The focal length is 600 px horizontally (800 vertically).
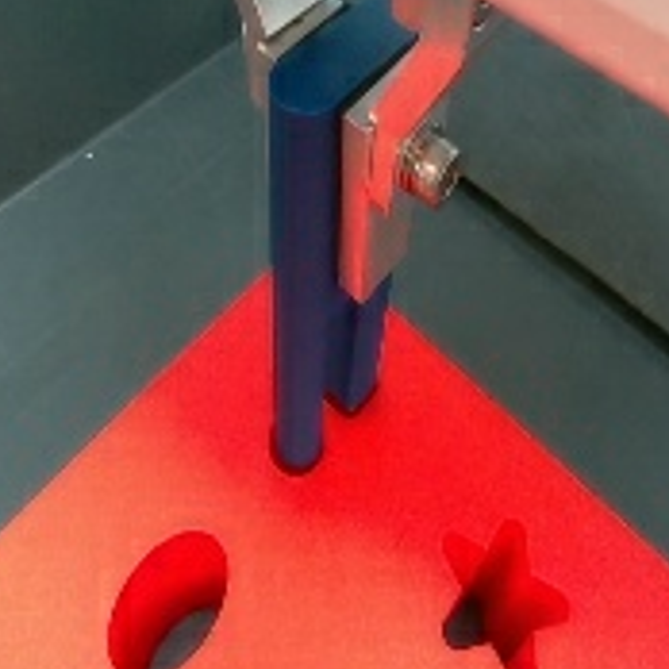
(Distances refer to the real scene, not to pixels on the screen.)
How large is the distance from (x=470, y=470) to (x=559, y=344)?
0.113 metres

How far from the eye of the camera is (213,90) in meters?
0.356

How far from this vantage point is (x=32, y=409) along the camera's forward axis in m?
0.245

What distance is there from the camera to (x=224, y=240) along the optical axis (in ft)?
0.979

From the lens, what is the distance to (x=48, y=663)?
0.154 m

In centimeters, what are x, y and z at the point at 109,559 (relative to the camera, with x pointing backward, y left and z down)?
(-16.9, 6.5, 4.9)

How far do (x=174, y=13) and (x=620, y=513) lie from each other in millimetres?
297

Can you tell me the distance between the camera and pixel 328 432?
194 millimetres

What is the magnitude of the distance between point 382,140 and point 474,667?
11.2cm

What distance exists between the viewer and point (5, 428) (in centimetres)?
24.0

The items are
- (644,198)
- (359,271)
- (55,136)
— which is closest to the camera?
(359,271)

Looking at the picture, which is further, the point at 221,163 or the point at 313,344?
the point at 221,163

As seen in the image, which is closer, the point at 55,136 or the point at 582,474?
the point at 582,474

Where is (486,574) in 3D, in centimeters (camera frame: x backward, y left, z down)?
(-19.6, -4.9, 5.9)

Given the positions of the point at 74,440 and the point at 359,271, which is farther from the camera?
the point at 74,440

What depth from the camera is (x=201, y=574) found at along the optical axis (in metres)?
0.191

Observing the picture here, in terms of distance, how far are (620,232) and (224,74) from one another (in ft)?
0.754

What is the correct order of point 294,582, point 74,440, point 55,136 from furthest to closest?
point 55,136 → point 74,440 → point 294,582

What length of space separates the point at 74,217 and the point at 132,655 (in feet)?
0.596

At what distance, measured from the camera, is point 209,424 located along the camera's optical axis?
0.631 feet

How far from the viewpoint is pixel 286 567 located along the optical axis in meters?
0.172

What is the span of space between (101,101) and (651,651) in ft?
1.019

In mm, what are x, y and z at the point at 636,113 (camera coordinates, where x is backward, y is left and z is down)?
(-282, -138, -76)
